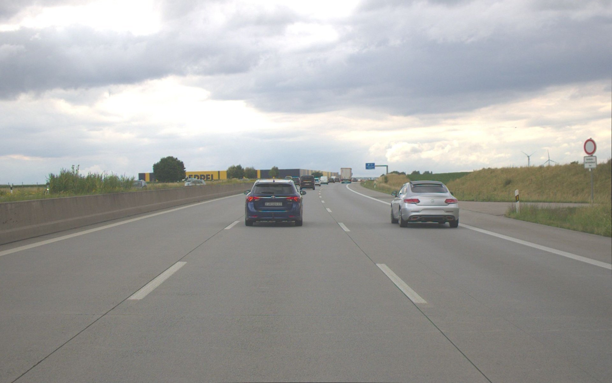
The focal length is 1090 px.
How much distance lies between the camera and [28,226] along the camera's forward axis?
84.3ft

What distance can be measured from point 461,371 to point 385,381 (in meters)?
0.82

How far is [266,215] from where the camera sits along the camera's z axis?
1238 inches

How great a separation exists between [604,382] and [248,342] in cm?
339

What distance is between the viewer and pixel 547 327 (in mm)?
11395

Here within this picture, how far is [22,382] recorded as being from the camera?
8186 millimetres

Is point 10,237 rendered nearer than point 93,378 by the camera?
No

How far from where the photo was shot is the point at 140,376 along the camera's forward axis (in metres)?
8.43

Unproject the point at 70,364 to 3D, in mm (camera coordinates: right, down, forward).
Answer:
(-1921, 1451, 9005)

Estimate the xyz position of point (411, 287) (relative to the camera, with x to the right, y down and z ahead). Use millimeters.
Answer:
(1519, 1390, 15405)

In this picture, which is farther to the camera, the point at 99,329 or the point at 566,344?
the point at 99,329

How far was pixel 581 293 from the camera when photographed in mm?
14664

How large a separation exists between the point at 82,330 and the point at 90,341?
80 centimetres

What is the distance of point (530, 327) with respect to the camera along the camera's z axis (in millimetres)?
11376

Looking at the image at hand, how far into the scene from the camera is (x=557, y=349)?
9.90 meters

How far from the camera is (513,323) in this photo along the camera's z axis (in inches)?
459

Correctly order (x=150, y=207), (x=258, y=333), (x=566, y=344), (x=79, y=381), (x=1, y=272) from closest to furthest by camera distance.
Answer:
(x=79, y=381)
(x=566, y=344)
(x=258, y=333)
(x=1, y=272)
(x=150, y=207)

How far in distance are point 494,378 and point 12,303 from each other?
691 cm

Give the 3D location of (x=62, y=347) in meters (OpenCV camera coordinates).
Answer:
(-2.17, 1.43, 9.83)

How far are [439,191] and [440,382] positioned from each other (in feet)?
77.1

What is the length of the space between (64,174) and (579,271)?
25.0 m

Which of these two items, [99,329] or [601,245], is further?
[601,245]

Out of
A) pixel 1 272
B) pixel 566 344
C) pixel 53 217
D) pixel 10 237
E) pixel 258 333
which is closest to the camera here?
pixel 566 344
